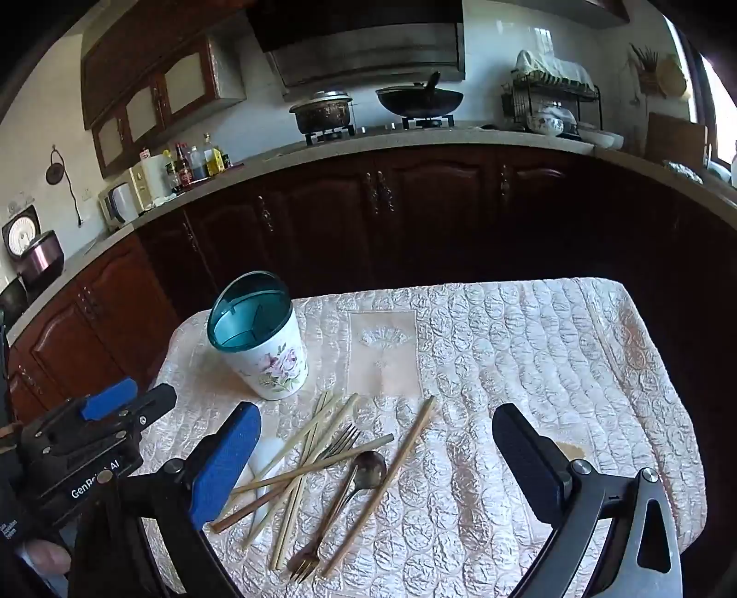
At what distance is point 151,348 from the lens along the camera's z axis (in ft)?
3.72

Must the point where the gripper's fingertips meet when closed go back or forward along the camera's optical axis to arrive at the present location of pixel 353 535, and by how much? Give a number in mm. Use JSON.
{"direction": "forward", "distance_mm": 91}

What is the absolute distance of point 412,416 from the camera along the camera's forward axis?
1.055 ft

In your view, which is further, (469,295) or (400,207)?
(400,207)

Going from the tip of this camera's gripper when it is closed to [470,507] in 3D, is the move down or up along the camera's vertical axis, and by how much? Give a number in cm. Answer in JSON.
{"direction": "down", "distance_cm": 13.7}

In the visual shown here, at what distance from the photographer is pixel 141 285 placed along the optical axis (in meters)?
1.05

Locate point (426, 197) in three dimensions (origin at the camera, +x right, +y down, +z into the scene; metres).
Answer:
(0.182, -0.428, 0.857)

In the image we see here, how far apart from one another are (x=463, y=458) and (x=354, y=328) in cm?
24.4

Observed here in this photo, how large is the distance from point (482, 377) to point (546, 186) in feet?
2.69

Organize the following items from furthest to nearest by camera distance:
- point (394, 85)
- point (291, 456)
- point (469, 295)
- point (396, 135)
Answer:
point (394, 85), point (396, 135), point (469, 295), point (291, 456)

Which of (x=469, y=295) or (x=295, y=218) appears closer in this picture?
(x=469, y=295)

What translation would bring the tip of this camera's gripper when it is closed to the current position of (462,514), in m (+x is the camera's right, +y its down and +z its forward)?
(0.086, 0.142, 0.090)

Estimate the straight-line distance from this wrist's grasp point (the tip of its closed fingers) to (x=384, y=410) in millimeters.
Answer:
217

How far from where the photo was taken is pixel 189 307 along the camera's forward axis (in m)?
1.27

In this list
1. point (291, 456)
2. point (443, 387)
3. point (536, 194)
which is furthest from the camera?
point (536, 194)

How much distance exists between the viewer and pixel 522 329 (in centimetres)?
37.0

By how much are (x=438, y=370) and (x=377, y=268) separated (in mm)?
744

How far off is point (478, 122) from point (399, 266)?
2.900 feet

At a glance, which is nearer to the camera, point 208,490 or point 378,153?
point 208,490

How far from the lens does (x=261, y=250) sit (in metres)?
1.04

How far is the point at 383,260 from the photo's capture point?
1.03m

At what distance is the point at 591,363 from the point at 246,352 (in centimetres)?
45.2

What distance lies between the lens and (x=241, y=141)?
1.21m

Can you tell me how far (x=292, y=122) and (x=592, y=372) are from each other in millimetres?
1572

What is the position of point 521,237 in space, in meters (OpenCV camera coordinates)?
(0.542, -0.327, 0.891)

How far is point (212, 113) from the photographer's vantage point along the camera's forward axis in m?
1.05

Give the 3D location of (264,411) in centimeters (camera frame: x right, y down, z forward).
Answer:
(-14.8, 11.7, 36.2)
